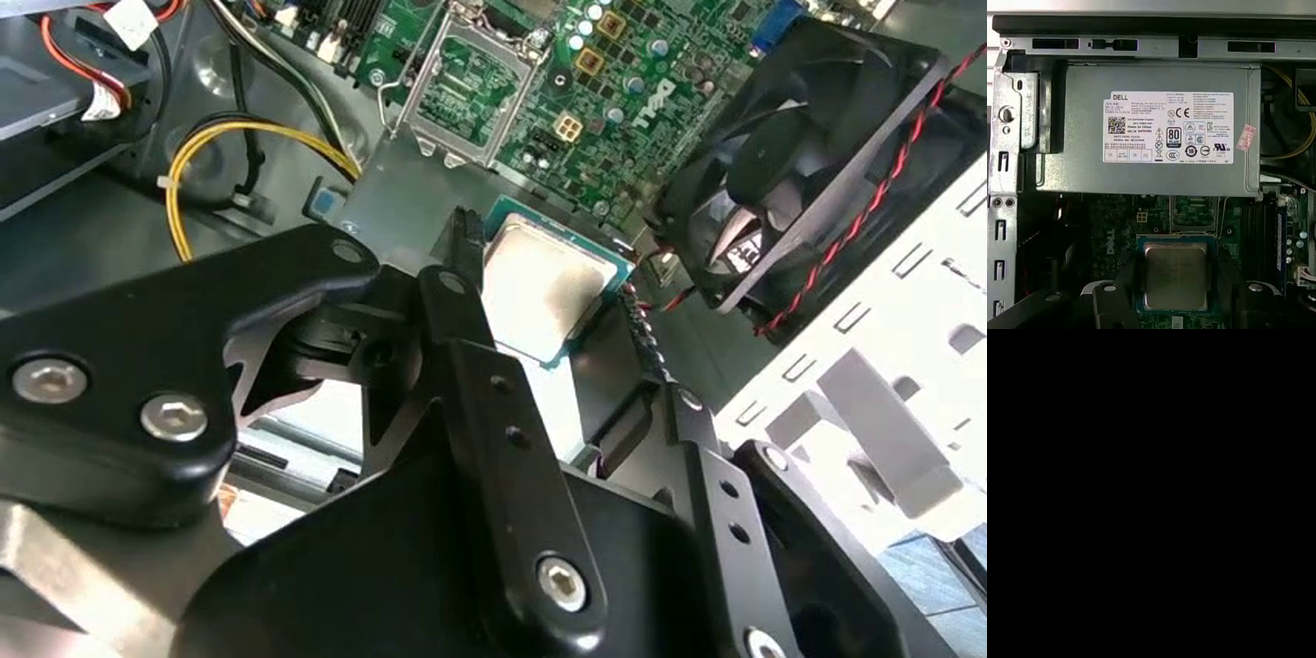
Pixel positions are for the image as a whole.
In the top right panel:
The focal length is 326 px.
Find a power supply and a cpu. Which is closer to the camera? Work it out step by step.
Power supply: at (1150, 133), depth ≈ 19.3 cm
Cpu: at (1176, 275), depth ≈ 15.0 cm
Depths: 15.0 < 19.3
Closer: cpu
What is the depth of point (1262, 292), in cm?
10.8
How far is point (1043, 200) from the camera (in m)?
0.241
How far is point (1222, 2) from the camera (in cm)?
35.3
